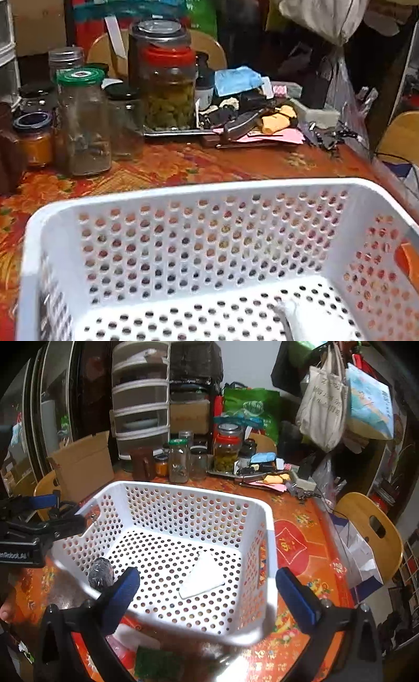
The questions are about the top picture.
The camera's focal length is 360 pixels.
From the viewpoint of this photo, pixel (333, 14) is 0.900 meters away.
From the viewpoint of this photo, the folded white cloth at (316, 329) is 0.346 meters away.
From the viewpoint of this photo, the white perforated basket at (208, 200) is 0.325 meters away.
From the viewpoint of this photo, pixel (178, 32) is 0.669 meters away.
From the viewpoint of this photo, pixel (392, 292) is 0.331 meters away.
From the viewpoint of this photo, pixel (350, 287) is 0.391 meters away.
